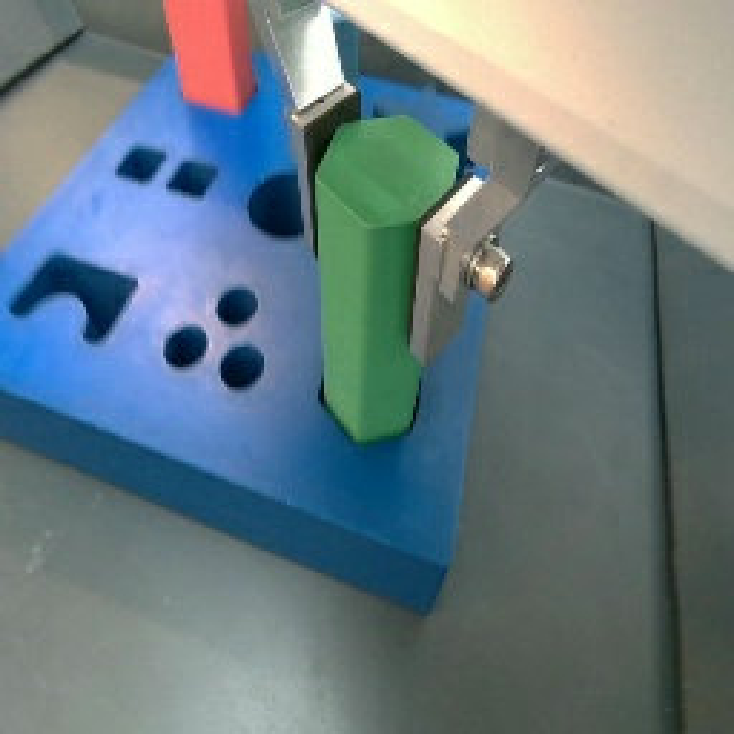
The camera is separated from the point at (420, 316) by 5.1 in.
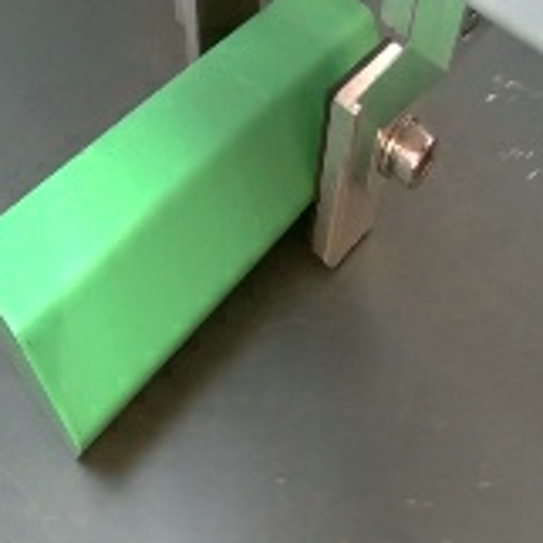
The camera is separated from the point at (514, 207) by 6.0 in.
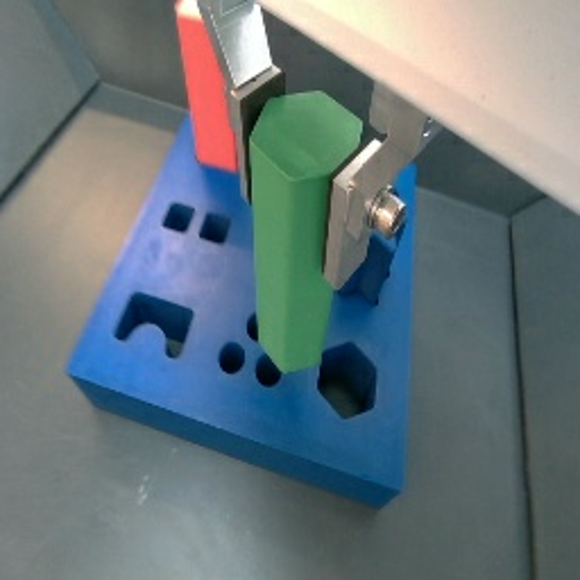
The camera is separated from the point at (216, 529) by 9.6 in.
